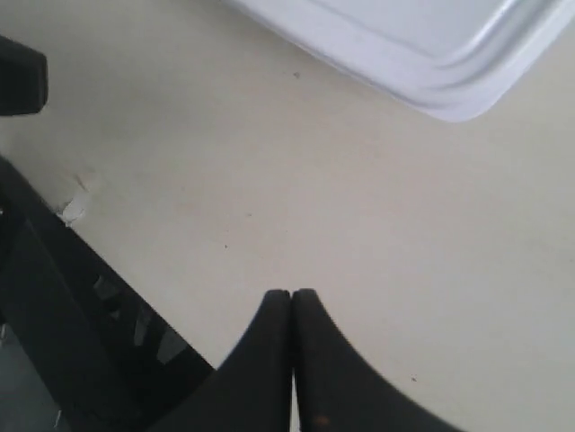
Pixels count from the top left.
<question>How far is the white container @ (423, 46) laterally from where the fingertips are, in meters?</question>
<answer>Right by 0.049 meters.</answer>
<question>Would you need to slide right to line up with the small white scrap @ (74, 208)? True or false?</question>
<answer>False.</answer>
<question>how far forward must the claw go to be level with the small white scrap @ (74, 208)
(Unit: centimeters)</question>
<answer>26.1 centimeters.</answer>
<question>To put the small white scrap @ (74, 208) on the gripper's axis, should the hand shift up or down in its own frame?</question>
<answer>Down.</answer>
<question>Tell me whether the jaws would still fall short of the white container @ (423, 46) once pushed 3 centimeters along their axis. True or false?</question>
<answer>True.</answer>
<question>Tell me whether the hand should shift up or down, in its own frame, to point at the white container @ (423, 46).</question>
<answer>Up.</answer>
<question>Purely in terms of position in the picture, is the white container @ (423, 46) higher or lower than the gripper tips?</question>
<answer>Higher.</answer>
